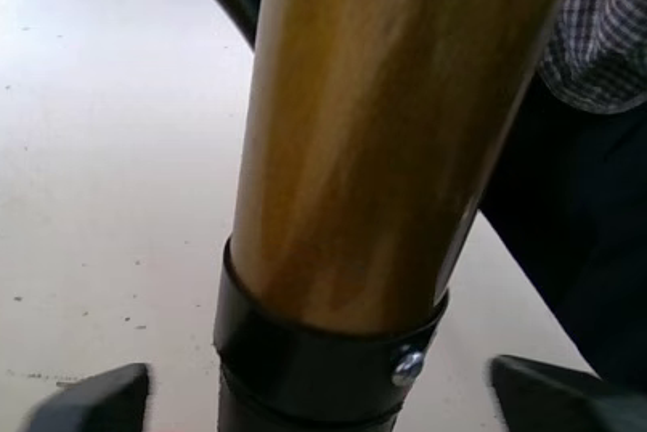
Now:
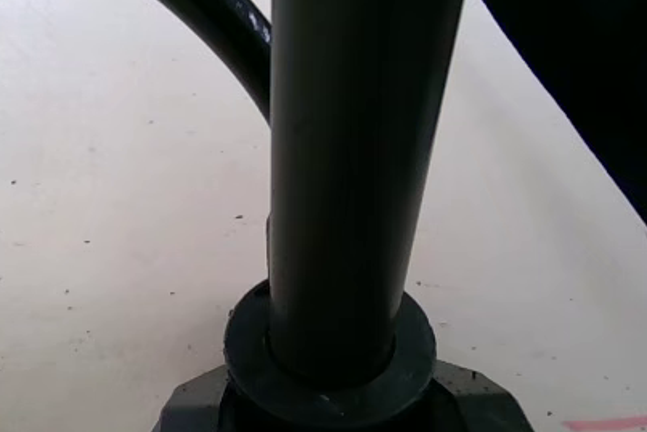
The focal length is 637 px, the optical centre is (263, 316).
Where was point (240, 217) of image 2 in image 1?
hidden
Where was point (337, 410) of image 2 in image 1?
moved
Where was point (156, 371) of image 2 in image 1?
hidden
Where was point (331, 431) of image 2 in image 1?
moved
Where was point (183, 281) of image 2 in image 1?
hidden
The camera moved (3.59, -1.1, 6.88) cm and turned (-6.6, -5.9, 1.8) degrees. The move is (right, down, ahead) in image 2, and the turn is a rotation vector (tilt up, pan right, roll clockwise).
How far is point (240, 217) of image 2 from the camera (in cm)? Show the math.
In image 1: hidden, so can't triangulate
Depth by eye ≈ 13.7 cm
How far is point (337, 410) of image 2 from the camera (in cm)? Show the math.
In image 1: it moved, so can't triangulate
Depth by eye ≈ 7.8 cm
